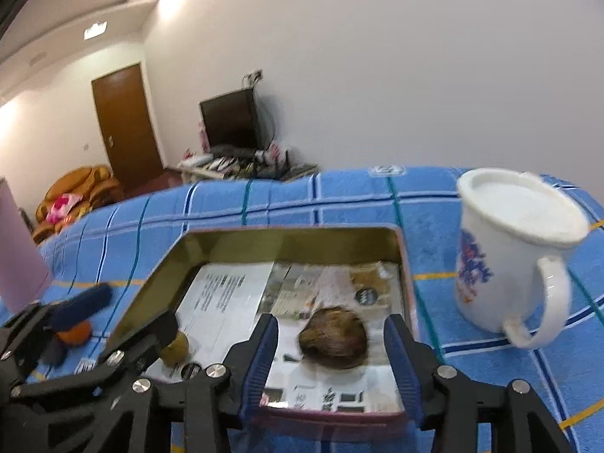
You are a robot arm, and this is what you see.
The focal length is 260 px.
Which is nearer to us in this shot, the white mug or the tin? The white mug
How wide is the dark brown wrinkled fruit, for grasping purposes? 1.7 inches
